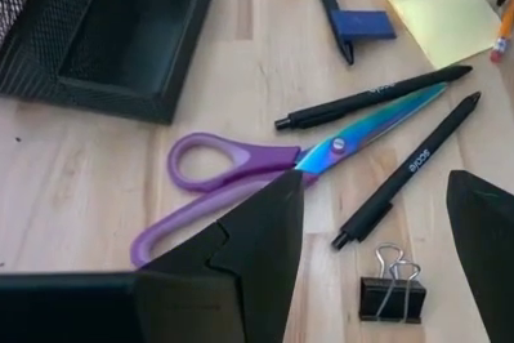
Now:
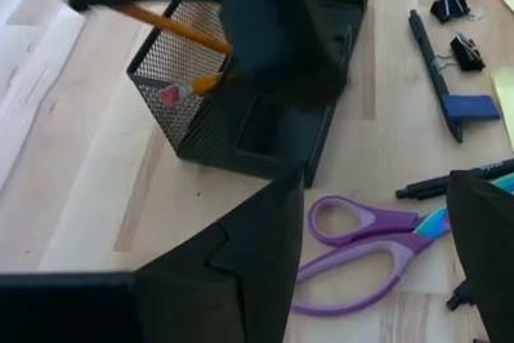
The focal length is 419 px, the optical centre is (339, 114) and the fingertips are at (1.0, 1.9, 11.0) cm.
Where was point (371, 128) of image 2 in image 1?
[247, 49]
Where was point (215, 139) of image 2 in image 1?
[33, 67]
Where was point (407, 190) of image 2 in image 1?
[289, 119]
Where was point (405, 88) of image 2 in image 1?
[288, 2]
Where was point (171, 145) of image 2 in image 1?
out of view
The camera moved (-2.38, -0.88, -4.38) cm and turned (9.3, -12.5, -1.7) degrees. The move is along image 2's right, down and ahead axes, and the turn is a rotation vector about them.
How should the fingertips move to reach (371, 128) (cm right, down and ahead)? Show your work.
In image 1: (247, 49)
Lens distortion: small
Without the rotation = (247, 49) rotated by (-9.3, 12.5, 1.7) degrees = (341, 117)
Disparity in x = 341 - 371 = -30 px
Pixels from centre = 341 - 339 = 2 px
Depth = (focal length · move right - pixels from centre · move ahead) / disparity = (419 · (-2.38) - 2 · (-4.38)) / (-30) = (-997.22 - (-8.76)) / (-30) = -988.46 / (-30) = 32.9 cm
Right of the camera = (x - centre x) · depth / focal length = (371 - 339) · 32.9 / 419 = 2.5 cm
Down from the camera = (y - centre y) · depth / focal length = (128 - 114) · 32.9 / 419 = 1.1 cm
From the fingertips = (right, down, depth) - fingertips = (2.5, 1.1, 32.9) - (1.0, 1.9, 11.0) = (1.5, -0.8, 21.9) cm
Would the fingertips close on that exact spot? no
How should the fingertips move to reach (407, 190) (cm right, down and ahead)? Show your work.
In image 1: (289, 119)
Lens distortion: small
Without the rotation = (289, 119) rotated by (-9.3, 12.5, 1.7) degrees = (380, 188)
Disparity in x = 380 - 407 = -27 px
Pixels from centre = 380 - 339 = 41 px
Depth = (focal length · move right - pixels from centre · move ahead) / disparity = (419 · (-2.38) - 41 · (-4.38)) / (-27) = (-997.22 - (-179.58)) / (-27) = -817.64 / (-27) = 30.3 cm
Right of the camera = (x - centre x) · depth / focal length = (407 - 339) · 30.3 / 419 = 4.9 cm
Down from the camera = (y - centre y) · depth / focal length = (190 - 114) · 30.3 / 419 = 5.5 cm
From the fingertips = (right, down, depth) - fingertips = (4.9, 5.5, 30.3) - (1.0, 1.9, 11.0) = (3.9, 3.6, 19.3) cm
Would the fingertips close on that exact spot? no
